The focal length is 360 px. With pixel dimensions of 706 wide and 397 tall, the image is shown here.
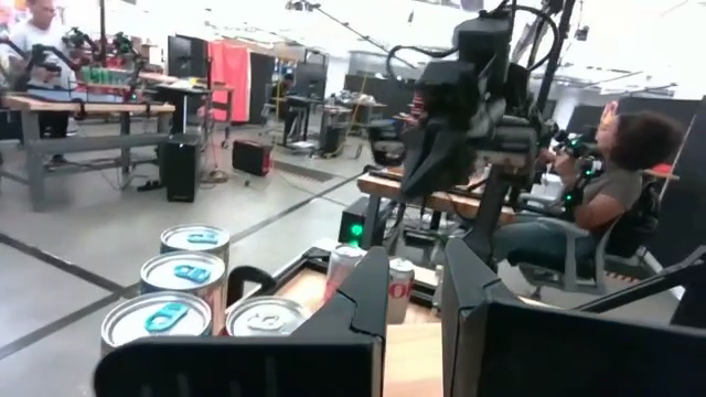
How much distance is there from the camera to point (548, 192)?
247.8 cm

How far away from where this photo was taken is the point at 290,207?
374.5cm

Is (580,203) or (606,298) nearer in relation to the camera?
(606,298)

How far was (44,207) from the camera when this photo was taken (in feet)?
9.342

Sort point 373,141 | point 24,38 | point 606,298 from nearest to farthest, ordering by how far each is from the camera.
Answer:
1. point 373,141
2. point 606,298
3. point 24,38

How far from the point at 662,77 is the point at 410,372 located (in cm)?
569.5

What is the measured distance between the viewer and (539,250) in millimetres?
1897

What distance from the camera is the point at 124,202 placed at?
10.610 ft

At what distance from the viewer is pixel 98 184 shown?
11.606ft

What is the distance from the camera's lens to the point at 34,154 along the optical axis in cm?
270.5

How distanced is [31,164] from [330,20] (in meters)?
4.260

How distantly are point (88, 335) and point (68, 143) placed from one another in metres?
1.969

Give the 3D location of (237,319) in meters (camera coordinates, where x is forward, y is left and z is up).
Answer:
(0.218, 0.072, -0.072)

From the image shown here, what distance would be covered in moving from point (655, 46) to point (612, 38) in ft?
1.561

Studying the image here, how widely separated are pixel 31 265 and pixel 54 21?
2.076 meters

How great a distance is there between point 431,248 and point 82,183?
11.191 feet

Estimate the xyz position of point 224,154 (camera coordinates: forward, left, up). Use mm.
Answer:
(5069, 1858, 661)

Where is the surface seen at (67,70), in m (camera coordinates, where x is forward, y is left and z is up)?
(2.944, 2.395, 1.095)

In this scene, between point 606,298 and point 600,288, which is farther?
point 600,288

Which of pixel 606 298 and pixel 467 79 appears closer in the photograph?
pixel 467 79

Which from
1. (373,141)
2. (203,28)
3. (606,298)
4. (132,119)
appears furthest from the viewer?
(203,28)

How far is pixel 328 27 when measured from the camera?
549.2cm

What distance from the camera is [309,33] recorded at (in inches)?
215.93
